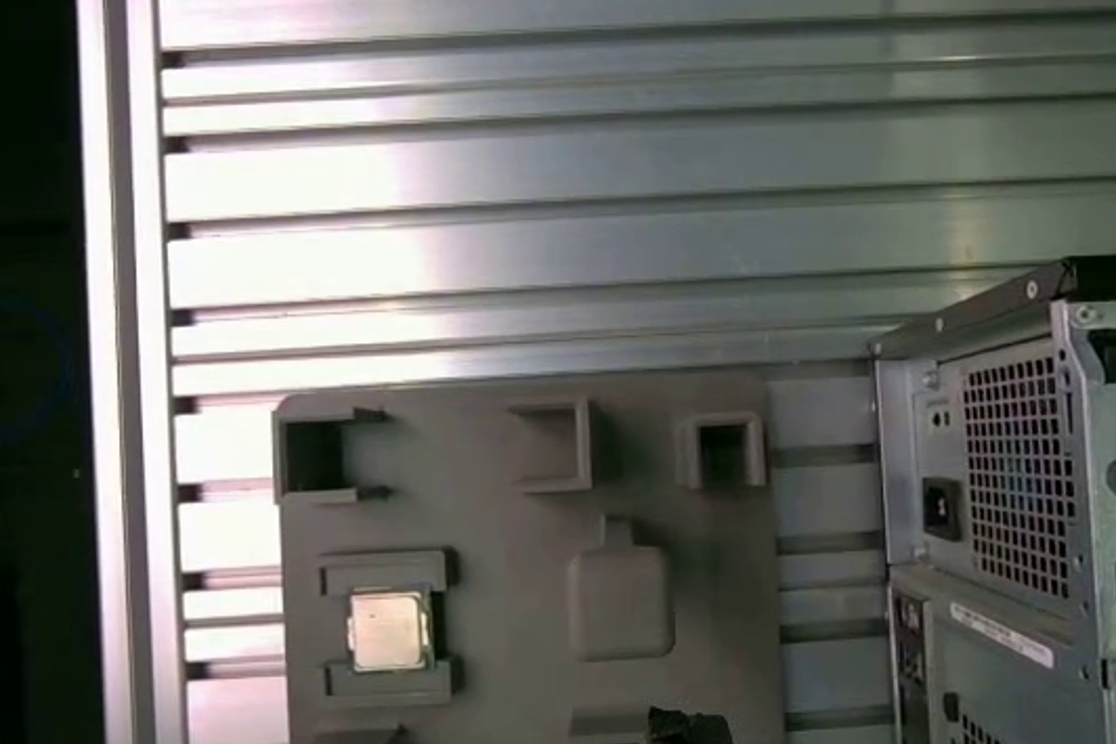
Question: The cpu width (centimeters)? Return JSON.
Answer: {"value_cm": 3.5}

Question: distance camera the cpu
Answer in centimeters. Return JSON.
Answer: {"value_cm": 35.2}

